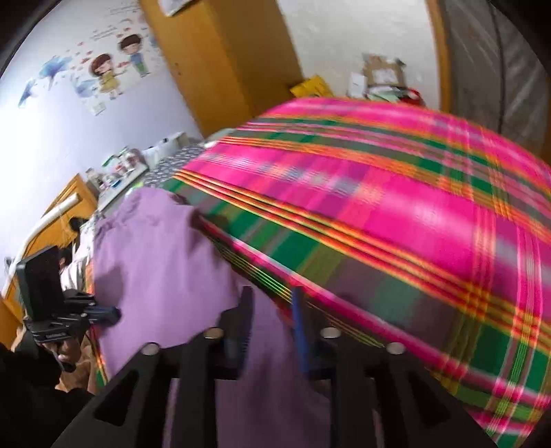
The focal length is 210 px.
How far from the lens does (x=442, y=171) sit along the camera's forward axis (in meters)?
0.202

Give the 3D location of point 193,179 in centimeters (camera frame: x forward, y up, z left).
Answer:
(36.9, 10.8, 15.3)

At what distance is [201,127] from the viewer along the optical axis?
137.6 centimetres

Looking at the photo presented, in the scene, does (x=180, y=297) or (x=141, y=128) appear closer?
(x=180, y=297)

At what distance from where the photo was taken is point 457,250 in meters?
0.138

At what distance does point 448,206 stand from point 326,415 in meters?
0.221

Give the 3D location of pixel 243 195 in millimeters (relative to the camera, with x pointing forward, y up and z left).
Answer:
(280, 56, 41)

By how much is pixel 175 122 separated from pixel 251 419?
1945 mm

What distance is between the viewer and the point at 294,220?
0.221m

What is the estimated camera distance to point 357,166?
9.83 inches

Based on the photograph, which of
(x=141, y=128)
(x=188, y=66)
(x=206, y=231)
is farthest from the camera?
(x=141, y=128)

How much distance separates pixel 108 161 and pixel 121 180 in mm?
312

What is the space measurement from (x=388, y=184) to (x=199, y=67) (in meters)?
1.295

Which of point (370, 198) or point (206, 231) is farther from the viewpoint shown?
point (206, 231)

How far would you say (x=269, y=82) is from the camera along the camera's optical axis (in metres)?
1.063

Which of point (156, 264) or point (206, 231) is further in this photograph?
point (206, 231)

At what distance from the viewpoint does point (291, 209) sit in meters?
0.234

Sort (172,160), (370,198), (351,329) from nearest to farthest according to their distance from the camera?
(351,329), (370,198), (172,160)

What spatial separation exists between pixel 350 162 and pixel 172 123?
177.0 cm

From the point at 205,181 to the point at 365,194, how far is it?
25.9 cm

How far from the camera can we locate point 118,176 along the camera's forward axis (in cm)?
114.4

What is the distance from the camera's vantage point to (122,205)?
1.231 feet

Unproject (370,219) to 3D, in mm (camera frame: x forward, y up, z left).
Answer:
(191, 17, -92)
